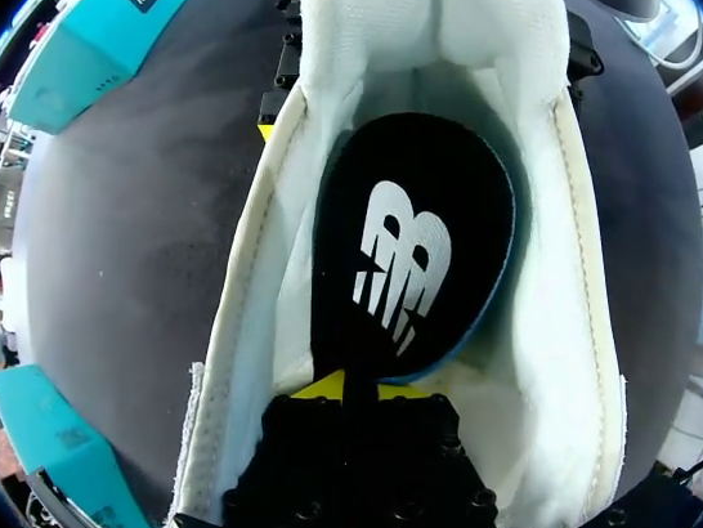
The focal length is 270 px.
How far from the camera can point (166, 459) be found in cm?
15.1

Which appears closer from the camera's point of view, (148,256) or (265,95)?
(265,95)

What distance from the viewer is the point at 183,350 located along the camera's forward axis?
149 millimetres

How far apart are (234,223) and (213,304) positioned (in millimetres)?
50

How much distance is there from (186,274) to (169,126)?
121mm

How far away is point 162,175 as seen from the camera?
0.16 metres

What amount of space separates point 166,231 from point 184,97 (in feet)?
0.37

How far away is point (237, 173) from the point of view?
0.15m

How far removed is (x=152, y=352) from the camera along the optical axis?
0.15 metres

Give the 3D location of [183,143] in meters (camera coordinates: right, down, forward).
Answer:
(-0.122, -0.086, 0.155)

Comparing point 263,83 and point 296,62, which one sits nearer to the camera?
point 296,62

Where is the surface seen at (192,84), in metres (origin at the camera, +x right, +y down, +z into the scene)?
(-0.131, -0.146, 0.158)

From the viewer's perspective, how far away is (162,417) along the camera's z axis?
0.15 meters

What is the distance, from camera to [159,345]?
0.499ft

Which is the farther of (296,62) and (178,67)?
(178,67)

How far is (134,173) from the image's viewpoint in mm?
162

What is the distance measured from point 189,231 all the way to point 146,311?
0.235 feet

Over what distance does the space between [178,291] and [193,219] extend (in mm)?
47

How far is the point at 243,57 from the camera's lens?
15.3cm

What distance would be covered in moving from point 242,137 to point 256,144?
0.044 ft

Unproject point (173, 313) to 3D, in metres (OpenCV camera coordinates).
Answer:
(-0.118, 0.032, 0.151)
